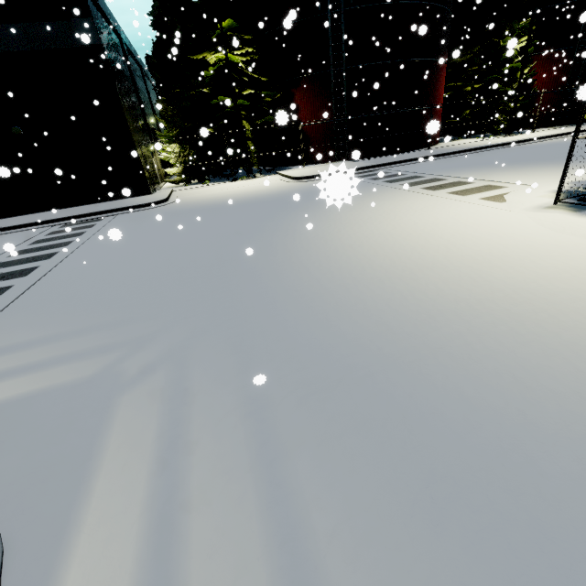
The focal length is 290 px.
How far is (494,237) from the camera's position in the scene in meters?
6.25

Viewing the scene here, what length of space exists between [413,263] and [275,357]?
11.4ft

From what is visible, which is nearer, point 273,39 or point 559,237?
point 559,237

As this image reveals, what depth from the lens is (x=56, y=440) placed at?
9.73 feet

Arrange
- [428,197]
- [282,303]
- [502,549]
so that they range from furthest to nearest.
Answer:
[428,197], [282,303], [502,549]

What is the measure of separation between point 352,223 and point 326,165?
14613 millimetres

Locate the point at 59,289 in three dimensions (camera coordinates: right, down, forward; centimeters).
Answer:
(-529, -7, 666)

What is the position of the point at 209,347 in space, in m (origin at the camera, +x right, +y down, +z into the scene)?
(-1.15, 0.75, 4.03)

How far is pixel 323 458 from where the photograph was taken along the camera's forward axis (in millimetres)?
2461

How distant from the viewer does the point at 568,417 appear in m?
2.51

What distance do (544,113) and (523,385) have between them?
3751 cm

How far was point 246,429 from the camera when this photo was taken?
9.20ft

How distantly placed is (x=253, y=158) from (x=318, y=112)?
6171mm

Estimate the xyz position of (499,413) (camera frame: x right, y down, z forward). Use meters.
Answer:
(1.85, 1.08, 2.62)

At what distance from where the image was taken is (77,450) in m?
2.83

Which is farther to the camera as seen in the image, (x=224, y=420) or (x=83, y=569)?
(x=224, y=420)

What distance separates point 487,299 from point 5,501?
18.9ft

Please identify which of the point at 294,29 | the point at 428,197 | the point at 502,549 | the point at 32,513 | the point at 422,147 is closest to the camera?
the point at 502,549

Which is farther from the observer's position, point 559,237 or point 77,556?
point 559,237

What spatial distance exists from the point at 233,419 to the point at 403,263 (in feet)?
14.0

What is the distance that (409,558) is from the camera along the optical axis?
1847 millimetres

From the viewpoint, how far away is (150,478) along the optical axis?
2492 millimetres

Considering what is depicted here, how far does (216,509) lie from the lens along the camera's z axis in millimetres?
2227
